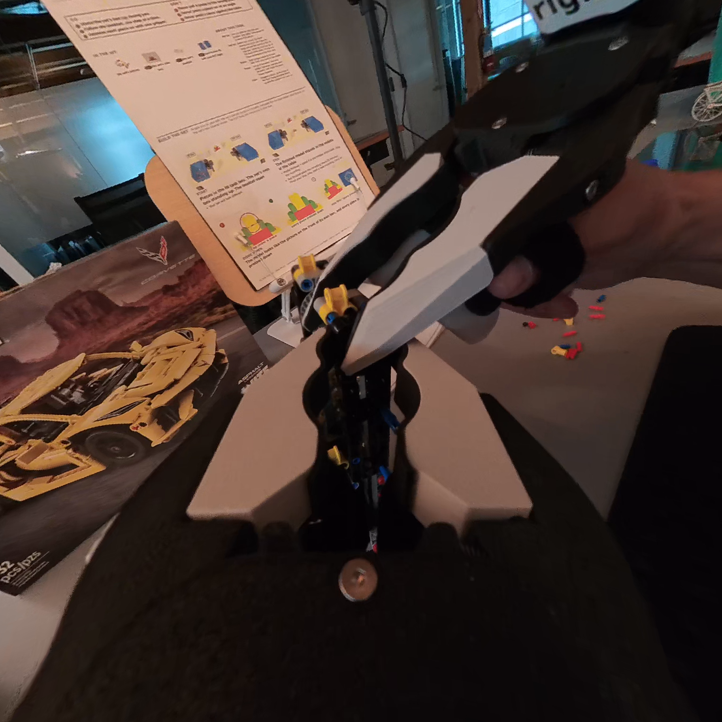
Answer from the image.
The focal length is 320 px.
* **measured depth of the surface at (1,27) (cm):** 273.9
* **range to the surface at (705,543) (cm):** 19.9
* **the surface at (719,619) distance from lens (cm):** 17.3
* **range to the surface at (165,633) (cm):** 4.5
